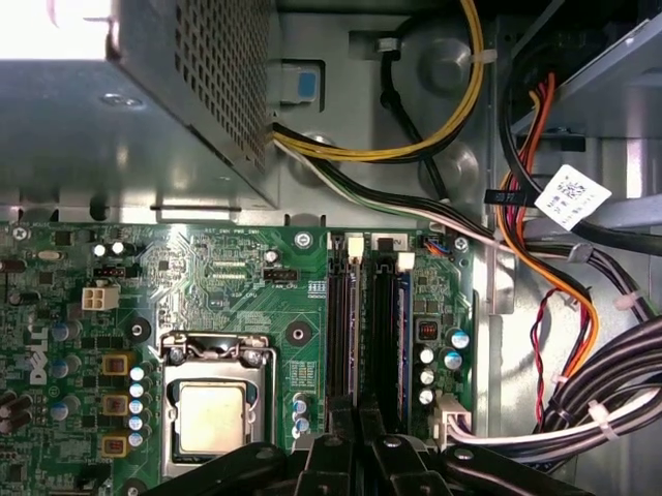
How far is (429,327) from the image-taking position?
7.21 inches

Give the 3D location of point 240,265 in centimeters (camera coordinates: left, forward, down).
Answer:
(4.1, 19.0, 0.6)

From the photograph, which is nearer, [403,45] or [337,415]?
[337,415]

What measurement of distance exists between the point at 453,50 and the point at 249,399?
194mm

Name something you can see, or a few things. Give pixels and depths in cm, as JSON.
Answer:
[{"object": "socket", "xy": [212, 414], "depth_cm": 18.2}]

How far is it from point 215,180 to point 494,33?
0.157 metres

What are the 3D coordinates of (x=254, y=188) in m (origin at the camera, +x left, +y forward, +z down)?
(0.026, 0.144, -0.022)

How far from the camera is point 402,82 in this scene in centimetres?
20.1

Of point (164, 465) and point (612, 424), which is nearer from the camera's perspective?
point (612, 424)

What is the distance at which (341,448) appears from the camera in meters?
0.102

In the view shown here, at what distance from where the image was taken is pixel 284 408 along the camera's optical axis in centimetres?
18.7

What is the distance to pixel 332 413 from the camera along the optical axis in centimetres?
14.4

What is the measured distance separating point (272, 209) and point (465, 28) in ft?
0.431

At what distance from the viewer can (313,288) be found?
0.620ft

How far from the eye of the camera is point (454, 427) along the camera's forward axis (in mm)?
162

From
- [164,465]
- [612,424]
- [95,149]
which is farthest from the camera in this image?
[164,465]

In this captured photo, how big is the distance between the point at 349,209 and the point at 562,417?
0.393ft

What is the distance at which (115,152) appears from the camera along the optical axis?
9.5 cm
